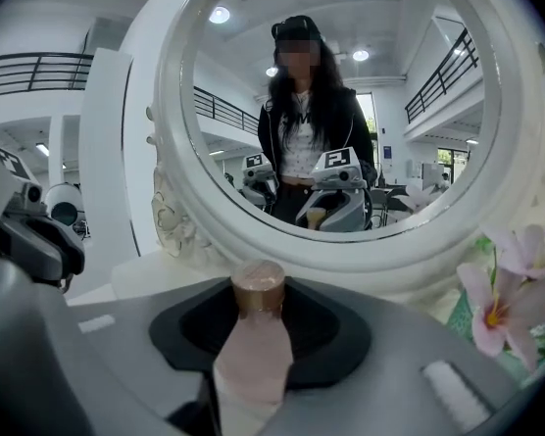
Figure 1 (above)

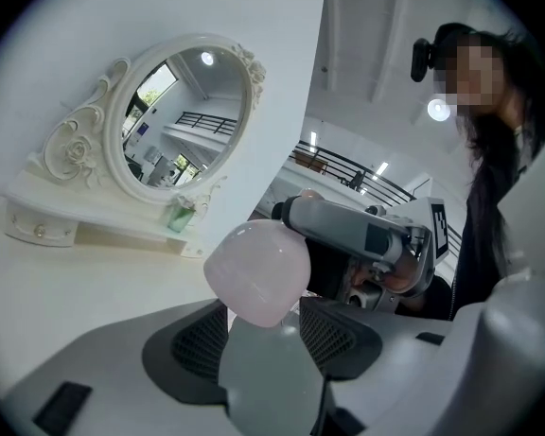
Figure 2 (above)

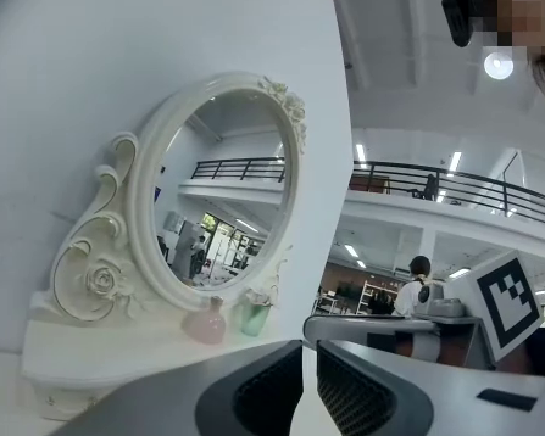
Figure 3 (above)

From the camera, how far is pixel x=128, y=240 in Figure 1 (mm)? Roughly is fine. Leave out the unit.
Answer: 634
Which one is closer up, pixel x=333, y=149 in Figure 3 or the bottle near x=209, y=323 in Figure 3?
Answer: bottle near x=209, y=323 in Figure 3
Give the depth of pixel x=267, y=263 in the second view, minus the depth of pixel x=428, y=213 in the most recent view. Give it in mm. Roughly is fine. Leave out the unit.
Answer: -2174
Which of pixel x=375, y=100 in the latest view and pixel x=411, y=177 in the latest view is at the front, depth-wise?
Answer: pixel x=411, y=177 in the latest view
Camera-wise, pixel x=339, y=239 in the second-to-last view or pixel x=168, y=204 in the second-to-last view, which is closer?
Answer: pixel x=339, y=239 in the second-to-last view
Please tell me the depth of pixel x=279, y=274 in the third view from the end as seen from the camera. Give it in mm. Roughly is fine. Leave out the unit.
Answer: 96
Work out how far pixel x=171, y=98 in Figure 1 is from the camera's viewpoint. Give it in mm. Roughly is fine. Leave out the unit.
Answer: 167
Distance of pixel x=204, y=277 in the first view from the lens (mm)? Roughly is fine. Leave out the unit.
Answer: 215
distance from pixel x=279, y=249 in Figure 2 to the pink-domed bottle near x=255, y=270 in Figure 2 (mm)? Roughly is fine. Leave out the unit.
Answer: 20
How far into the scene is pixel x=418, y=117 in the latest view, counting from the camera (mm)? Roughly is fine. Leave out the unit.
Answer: 3434
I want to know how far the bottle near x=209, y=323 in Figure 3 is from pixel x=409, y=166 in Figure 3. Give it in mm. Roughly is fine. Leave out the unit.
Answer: 4250
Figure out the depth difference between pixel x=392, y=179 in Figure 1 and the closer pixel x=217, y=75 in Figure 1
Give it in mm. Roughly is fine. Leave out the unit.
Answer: 1653
